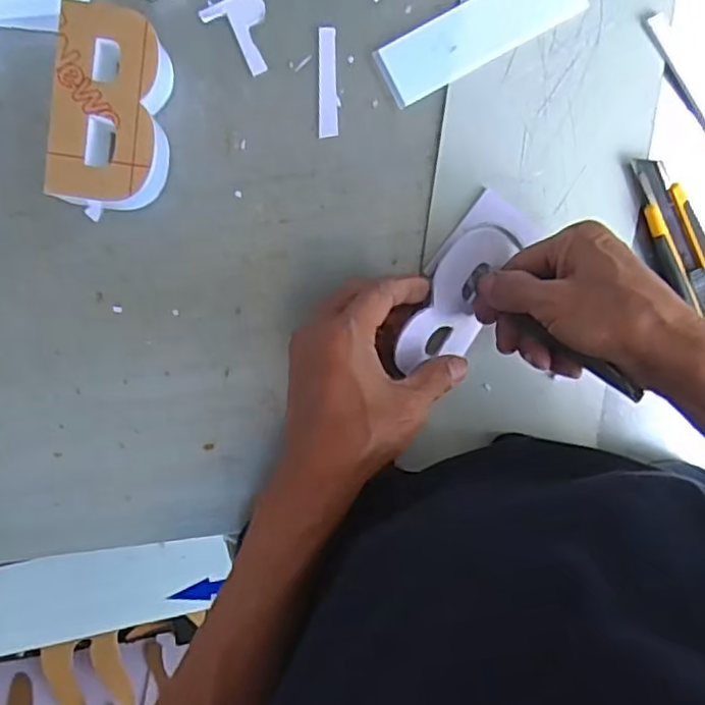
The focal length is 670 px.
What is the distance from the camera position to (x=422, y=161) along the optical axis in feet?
1.432

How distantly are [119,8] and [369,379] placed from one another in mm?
255

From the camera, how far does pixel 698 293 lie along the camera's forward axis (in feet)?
1.456

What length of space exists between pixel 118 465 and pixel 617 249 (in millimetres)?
344

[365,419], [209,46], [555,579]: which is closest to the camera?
[555,579]

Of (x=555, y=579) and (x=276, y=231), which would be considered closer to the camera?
(x=555, y=579)

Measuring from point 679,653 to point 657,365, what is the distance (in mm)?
156

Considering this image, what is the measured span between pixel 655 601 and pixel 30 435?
1.263 ft

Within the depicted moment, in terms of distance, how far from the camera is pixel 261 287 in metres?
0.442

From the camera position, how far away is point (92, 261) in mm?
431

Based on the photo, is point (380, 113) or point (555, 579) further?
point (380, 113)

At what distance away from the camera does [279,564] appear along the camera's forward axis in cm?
33.7

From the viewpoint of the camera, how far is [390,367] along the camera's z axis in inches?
16.77

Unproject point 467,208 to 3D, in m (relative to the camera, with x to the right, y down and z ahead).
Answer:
(0.075, -0.095, 0.438)

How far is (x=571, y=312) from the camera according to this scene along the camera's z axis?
36.0 centimetres

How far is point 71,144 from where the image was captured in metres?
0.384

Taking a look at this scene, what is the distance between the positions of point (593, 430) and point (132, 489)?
322 millimetres

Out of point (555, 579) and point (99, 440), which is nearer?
point (555, 579)

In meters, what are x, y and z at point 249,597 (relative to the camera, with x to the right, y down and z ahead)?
(-0.052, 0.123, 0.335)

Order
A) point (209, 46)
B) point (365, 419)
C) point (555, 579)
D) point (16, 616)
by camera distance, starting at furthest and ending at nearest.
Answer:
point (16, 616)
point (209, 46)
point (365, 419)
point (555, 579)

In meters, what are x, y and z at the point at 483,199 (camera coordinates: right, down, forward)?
(0.086, -0.101, 0.438)

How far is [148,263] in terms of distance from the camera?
434 millimetres

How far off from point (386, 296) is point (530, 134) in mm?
154
